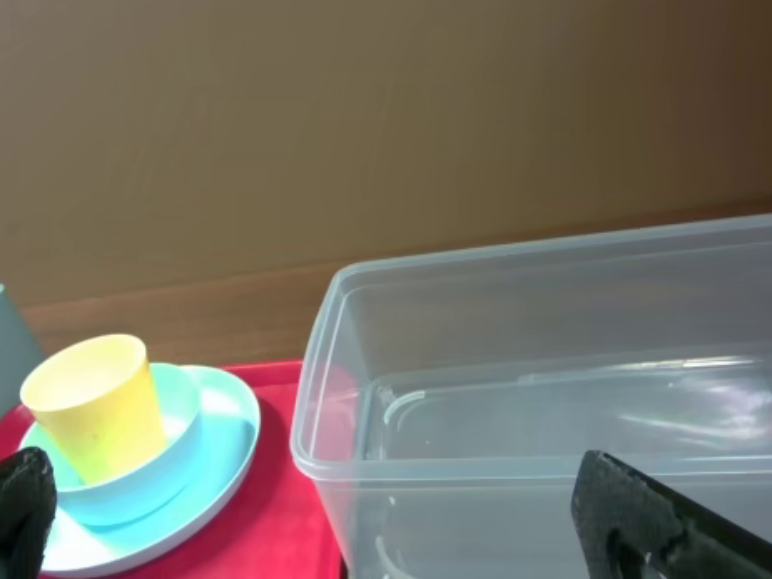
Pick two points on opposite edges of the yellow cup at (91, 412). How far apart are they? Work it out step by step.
Physical span: about 6.3 cm
Opposite edges: (49, 434), (152, 382)
Apparent span = sqrt((152 - 49)^2 + (434 - 382)^2) = 115 px
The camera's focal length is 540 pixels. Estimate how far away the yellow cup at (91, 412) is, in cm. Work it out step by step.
Depth = focal length * physical span / apparent span = 540 * 6.3 / 115 = 29.6 cm
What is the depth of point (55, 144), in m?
0.603
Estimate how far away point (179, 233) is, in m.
0.642
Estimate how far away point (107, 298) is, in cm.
65.4
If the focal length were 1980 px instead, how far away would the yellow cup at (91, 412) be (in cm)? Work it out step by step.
Depth = focal length * physical span / apparent span = 1980 * 6.3 / 115 = 108.5 cm
